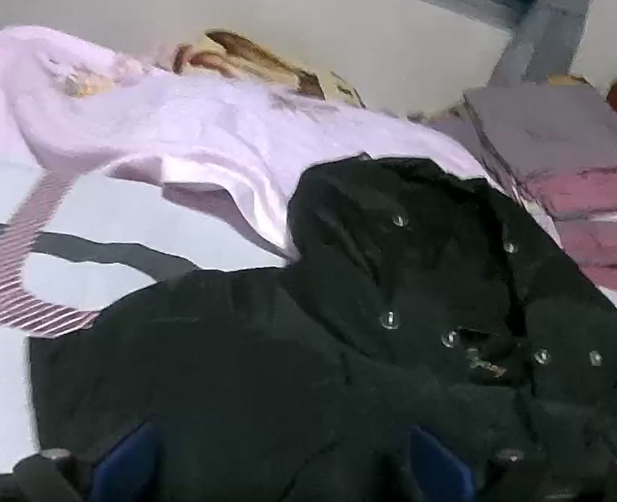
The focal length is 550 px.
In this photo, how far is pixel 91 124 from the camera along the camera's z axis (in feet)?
2.17

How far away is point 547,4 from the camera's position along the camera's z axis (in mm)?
1592

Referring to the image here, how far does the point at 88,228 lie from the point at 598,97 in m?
1.69

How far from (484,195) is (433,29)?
4.437 ft

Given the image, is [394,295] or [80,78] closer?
[394,295]

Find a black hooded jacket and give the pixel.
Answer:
(373, 358)

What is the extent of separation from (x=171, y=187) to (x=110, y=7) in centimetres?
135.2

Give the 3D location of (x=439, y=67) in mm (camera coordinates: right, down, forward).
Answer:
(434, -617, 1741)

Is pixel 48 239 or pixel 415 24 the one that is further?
pixel 415 24

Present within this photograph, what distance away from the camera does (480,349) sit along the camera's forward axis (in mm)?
326

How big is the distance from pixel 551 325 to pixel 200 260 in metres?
0.24

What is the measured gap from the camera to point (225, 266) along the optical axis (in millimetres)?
361

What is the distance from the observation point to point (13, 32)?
0.85 metres

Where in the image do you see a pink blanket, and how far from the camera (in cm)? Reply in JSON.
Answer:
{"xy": [166, 122], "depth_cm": 60.1}

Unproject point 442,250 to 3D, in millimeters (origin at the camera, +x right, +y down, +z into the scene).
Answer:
(98, -1, 400)

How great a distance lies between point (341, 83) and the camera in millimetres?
1461

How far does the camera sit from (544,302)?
37.3 cm

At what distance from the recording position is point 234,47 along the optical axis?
1.33m

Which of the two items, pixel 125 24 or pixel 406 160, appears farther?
pixel 125 24
